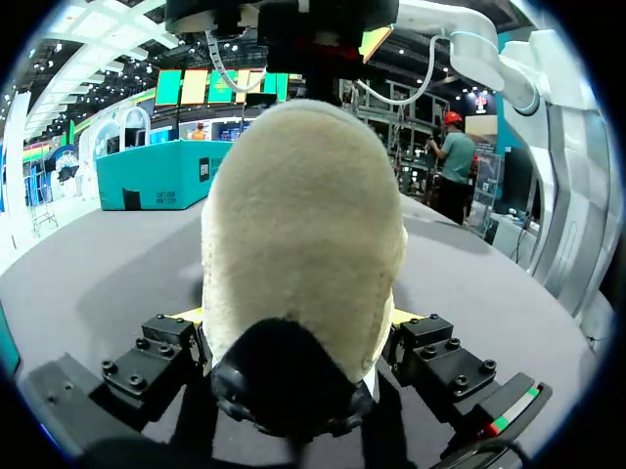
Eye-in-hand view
what depth is point x=388, y=237 at
Tell me briefly.
Roughly 63 mm.

Which has the larger depth value, point x=393, y=355 or point x=435, y=213? Tell me briefly.
Farther: point x=435, y=213

What depth would a depth sensor at the camera report for point x=450, y=300? Tell me briefly.
I'd estimate 156 mm.

Is the camera more than 8000 mm away from point x=169, y=120?
No

